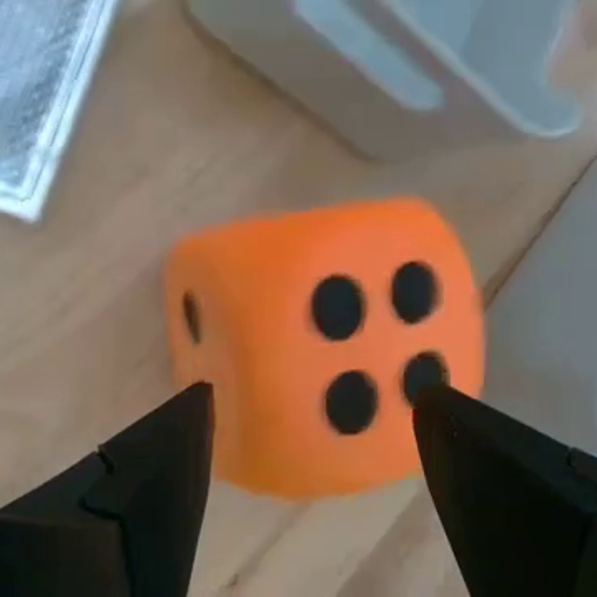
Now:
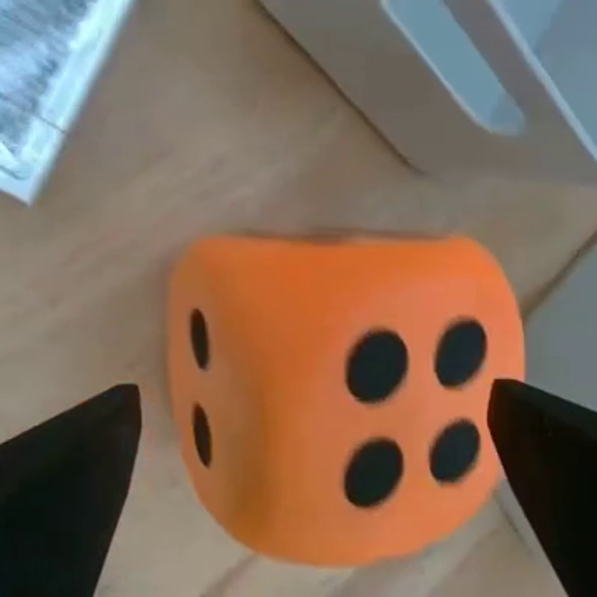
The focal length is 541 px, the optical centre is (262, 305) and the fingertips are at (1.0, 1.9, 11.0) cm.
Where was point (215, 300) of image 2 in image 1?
[199, 281]
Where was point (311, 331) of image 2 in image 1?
[276, 284]
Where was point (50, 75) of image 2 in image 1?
[42, 115]
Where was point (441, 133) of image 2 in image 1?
[380, 120]
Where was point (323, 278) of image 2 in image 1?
[282, 240]
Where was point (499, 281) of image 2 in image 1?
[441, 228]
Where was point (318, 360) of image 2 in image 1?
[286, 309]
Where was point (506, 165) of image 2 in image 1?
[439, 137]
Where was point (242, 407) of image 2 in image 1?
[231, 366]
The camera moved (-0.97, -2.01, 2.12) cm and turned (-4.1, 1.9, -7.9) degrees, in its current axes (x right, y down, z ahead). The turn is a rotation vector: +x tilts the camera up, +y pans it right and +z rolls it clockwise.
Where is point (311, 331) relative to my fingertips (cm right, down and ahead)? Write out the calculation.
In image 1: (276, 284)
Lens distortion: small
With the camera's turn undone = (276, 284) rotated by (4.1, -1.9, 7.9) degrees = (264, 246)
Parallax in y = 246 - 331 = -85 px
Pixels from centre = 246 - 305 = -59 px
Depth = (focal length * move down - pixels from centre * move ahead) / parallax = (541 * (-2.01) - (-59) * 2.12) / (-85) = (-1087.41 - (-125.08)) / (-85) = -962.33 / (-85) = 11.3 cm
Right of the camera = (x - centre x) * depth / focal length = (311 - 262) * 11.3 / 541 = 1.0 cm
Down from the camera = (y - centre y) * depth / focal length = (331 - 305) * 11.3 / 541 = 0.5 cm
From the fingertips = (right, down, depth) - fingertips = (1.0, 0.5, 11.3) - (1.0, 1.9, 11.0) = (0.0, -1.4, 0.3) cm
Between the fingers? maybe
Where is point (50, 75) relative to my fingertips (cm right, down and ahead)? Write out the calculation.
In image 1: (42, 115)
Lens distortion: small
With the camera's turn undone = (42, 115) rotated by (4.1, -1.9, 7.9) degrees = (46, 36)
Parallax in y = 36 - 75 = -39 px
Pixels from centre = 36 - 305 = -269 px
Depth = (focal length * move down - pixels from centre * move ahead) / parallax = (541 * (-2.01) - (-269) * 2.12) / (-39) = (-1087.41 - (-570.28)) / (-39) = -517.13 / (-39) = 13.3 cm
Right of the camera = (x - centre x) * depth / focal length = (50 - 262) * 13.3 / 541 = -5.2 cm
Down from the camera = (y - centre y) * depth / focal length = (75 - 305) * 13.3 / 541 = -5.7 cm
From the fingertips = (right, down, depth) - fingertips = (-5.2, -5.7, 13.3) - (1.0, 1.9, 11.0) = (-6.2, -7.6, 2.3) cm
Between the fingers? no
